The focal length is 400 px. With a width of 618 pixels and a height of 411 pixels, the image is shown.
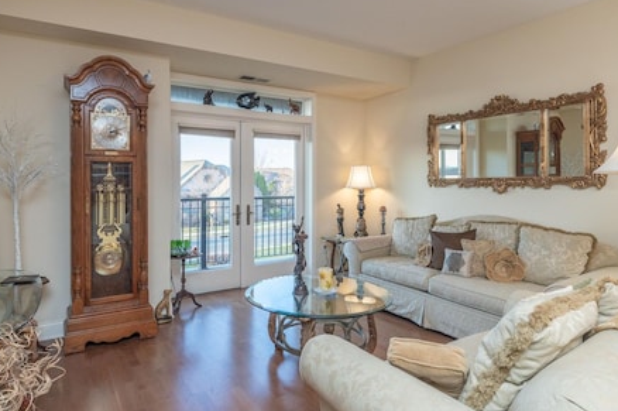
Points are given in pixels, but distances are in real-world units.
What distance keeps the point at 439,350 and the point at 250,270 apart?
362cm

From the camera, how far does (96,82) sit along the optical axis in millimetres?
3014

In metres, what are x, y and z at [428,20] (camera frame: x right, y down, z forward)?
(1.07, -1.67, 3.65)

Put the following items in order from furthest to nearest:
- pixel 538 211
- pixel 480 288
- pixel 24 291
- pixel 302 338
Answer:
1. pixel 538 211
2. pixel 480 288
3. pixel 302 338
4. pixel 24 291

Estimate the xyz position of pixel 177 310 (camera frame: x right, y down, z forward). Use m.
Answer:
(-1.29, 1.01, 3.92)

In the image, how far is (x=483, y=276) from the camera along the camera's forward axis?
3.45m

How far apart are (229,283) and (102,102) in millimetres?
2509

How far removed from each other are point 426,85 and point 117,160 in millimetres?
3418

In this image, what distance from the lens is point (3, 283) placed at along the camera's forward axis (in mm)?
2355

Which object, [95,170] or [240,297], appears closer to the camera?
[95,170]

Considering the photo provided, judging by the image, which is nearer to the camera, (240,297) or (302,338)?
(302,338)

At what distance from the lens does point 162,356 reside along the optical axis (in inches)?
116

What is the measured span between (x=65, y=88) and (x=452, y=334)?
3703 mm

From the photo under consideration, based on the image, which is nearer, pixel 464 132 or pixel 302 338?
pixel 302 338

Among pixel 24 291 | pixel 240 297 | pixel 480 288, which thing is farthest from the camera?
pixel 240 297

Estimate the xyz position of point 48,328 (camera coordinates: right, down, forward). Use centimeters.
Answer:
(-211, 99, 322)

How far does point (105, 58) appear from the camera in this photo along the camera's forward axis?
2998mm

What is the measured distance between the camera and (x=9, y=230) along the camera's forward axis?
3.05 metres

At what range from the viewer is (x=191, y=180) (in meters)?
4.47

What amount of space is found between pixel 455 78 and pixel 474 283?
7.47ft

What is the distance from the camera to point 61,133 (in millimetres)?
3199

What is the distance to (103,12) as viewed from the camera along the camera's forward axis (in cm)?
301

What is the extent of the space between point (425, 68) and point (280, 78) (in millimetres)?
1695
